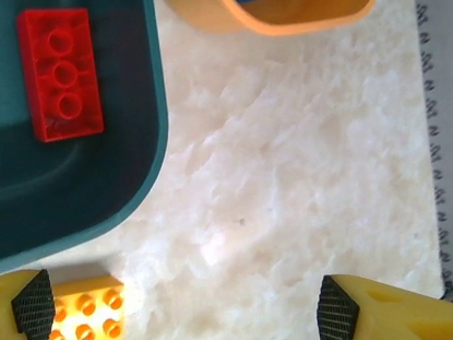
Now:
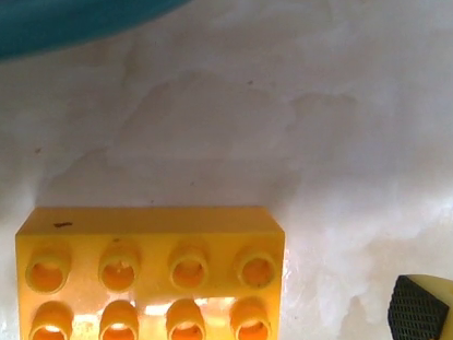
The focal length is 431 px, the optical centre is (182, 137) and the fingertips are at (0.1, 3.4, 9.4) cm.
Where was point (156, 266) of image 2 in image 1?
[72, 308]
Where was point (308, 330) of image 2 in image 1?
[132, 332]
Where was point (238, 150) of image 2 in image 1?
[99, 250]
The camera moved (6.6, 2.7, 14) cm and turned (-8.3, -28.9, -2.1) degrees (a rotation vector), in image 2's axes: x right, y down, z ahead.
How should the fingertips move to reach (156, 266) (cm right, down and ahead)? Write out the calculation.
In image 1: (72, 308)
Lens distortion: small
Corrected for the turn = (72, 308) rotated by (8.3, 28.9, 2.1) degrees = (290, 238)
Shift in x = 290 - 156 = 134 px
Pixels from centre = 290 - 182 = 108 px
Depth = (focal length * move right - pixels from centre * move ahead) / shift = (431 * 6.6 - 108 * 14) / 134 = (2844.6 - 1512) / 134 = 1332.6 / 134 = 9.9 cm
Right of the camera = (x - centre x) * depth / focal length = (156 - 182) * 9.9 / 431 = -0.6 cm
Down from the camera = (y - centre y) * depth / focal length = (266 - 137) * 9.9 / 431 = 3.0 cm
From the fingertips = (right, down, depth) - fingertips = (-0.6, 3.0, 9.9) - (0.1, 3.4, 9.4) = (-0.7, -0.4, 0.5) cm
Would the fingertips close on that exact spot? maybe
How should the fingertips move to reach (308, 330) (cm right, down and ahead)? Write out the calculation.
In image 1: (132, 332)
Lens distortion: small
Corrected for the turn = (132, 332) rotated by (8.3, 28.9, 2.1) degrees = (349, 272)
Shift in y = 272 - 330 = -58 px
Pixels from centre = 272 - 137 = 135 px
Depth = (focal length * move down - pixels from centre * move ahead) / shift = (431 * 2.7 - 135 * 14) / (-58) = (1163.7 - 1890) / (-58) = -726.3 / (-58) = 12.5 cm
Right of the camera = (x - centre x) * depth / focal length = (308 - 182) * 12.5 / 431 = 3.7 cm
Down from the camera = (y - centre y) * depth / focal length = (330 - 137) * 12.5 / 431 = 5.6 cm
From the fingertips = (right, down, depth) - fingertips = (3.7, 5.6, 12.5) - (0.1, 3.4, 9.4) = (3.6, 2.2, 3.1) cm
Would the fingertips close on that exact spot? no
